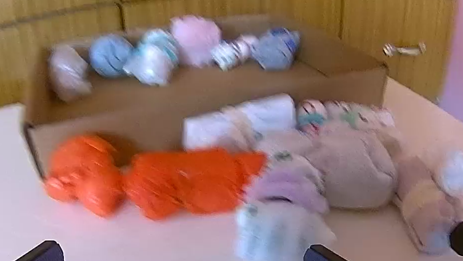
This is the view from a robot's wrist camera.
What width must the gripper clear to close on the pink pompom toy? The width across the pink pompom toy works out to 51 millimeters.
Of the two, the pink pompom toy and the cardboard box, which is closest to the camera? The pink pompom toy and the cardboard box differ in depth, and the closer of them is the cardboard box.
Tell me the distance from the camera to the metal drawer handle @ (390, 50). Measured from the camera, the metal drawer handle @ (390, 50) is 589 millimeters away.
